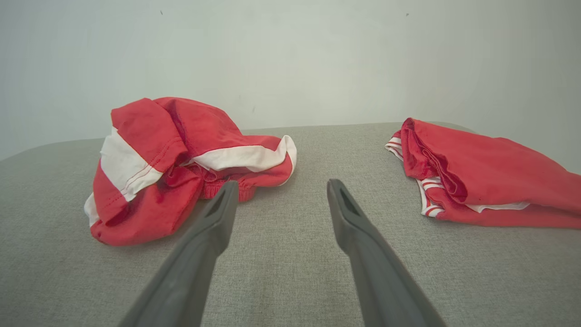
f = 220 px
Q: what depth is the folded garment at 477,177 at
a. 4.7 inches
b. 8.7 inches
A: b
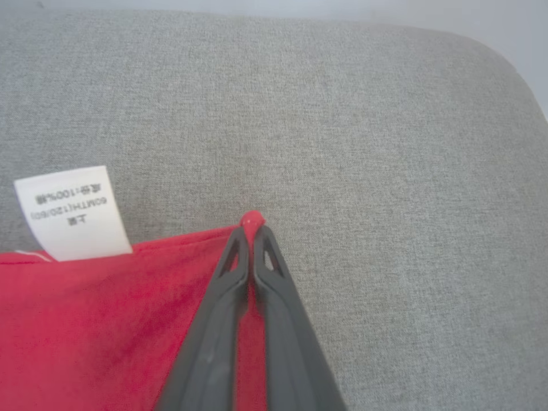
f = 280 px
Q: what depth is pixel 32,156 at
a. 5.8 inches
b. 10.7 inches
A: a
